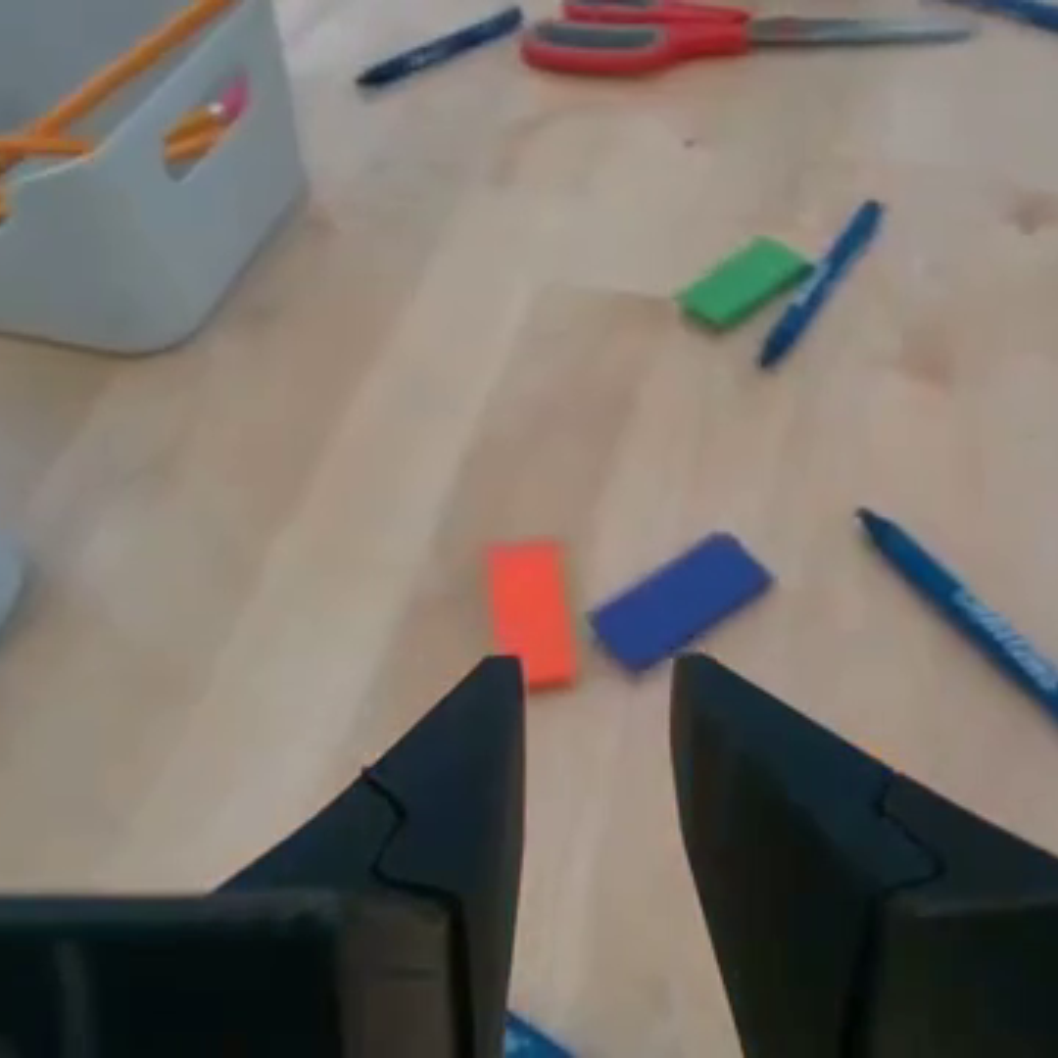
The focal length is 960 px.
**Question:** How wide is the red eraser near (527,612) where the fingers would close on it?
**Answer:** 2.2 centimetres, roughly.

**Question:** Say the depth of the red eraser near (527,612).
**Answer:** About 25.9 centimetres from the camera.

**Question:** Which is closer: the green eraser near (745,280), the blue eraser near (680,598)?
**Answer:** The blue eraser is the nearer one.

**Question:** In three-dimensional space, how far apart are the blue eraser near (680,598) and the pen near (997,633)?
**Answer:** Close to 8.0 centimetres.

